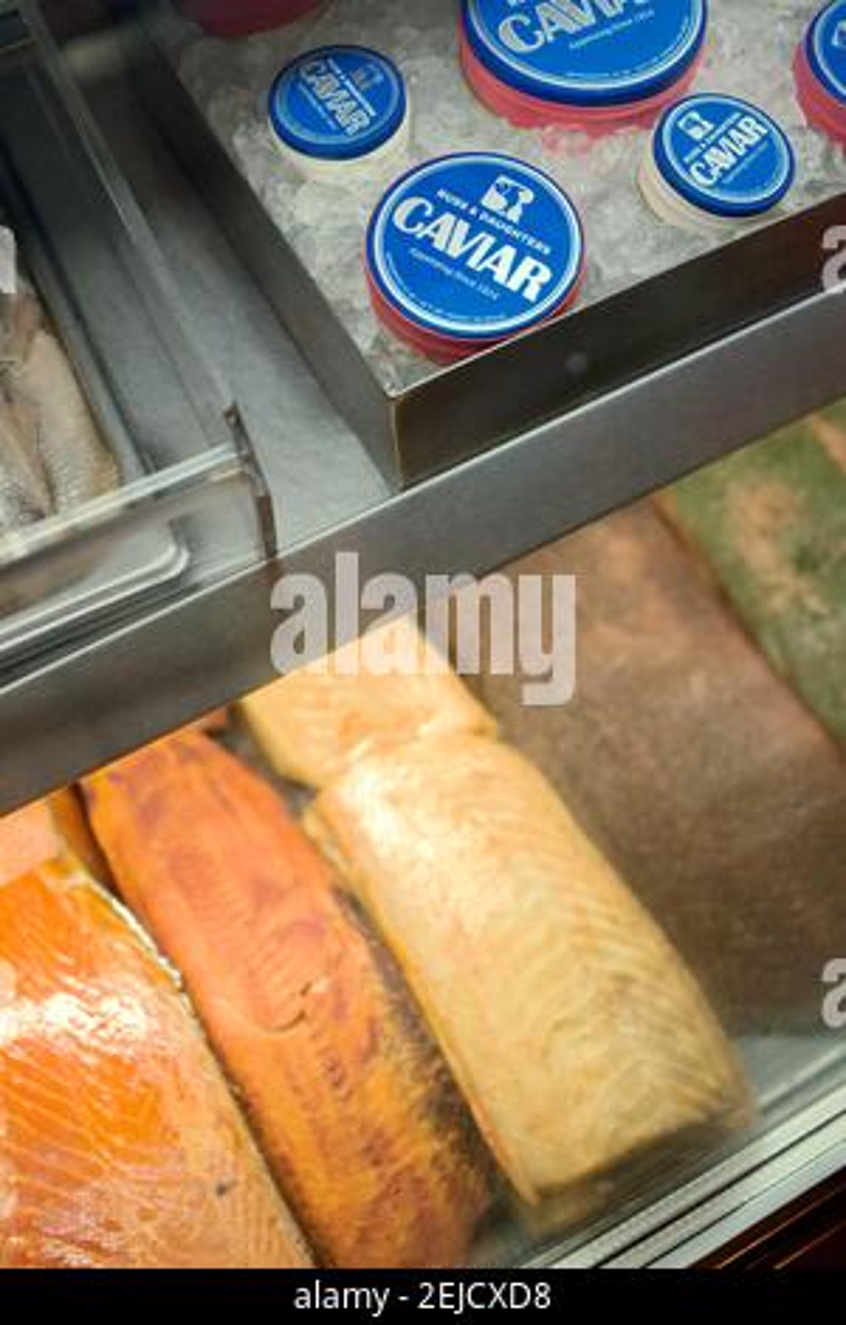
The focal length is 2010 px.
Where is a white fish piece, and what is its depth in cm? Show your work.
Location: (528, 962)
Edge pixels: (376, 754), (658, 1143)
Span in pixels = √((658 − 376)² + (1143 − 754)²) = 480 px
Physical span ≈ 25.0 cm
Distance from the camera = focal length × physical span / span in pixels = 2010 × 25.0 / 480 = 104.7 cm
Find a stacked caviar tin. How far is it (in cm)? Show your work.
Location: (472, 255)
Edge pixels: (373, 297), (573, 210)
Span in pixels = √((573 − 373)² + (297 − 210)²) = 218 px
Physical span ≈ 8.5 cm
Distance from the camera = focal length × physical span / span in pixels = 2010 × 8.5 / 218 = 78.4 cm
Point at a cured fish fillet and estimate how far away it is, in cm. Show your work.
Location: (294, 1005)
Edge pixels: (148, 751), (446, 1264)
Span in pixels = √((446 − 148)² + (1264 − 751)²) = 593 px
Physical span ≈ 30.9 cm
Distance from the camera = focal length × physical span / span in pixels = 2010 × 30.9 / 593 = 104.7 cm
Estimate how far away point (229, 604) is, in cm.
75.5
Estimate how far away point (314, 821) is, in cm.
108.9
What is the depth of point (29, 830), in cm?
102.2
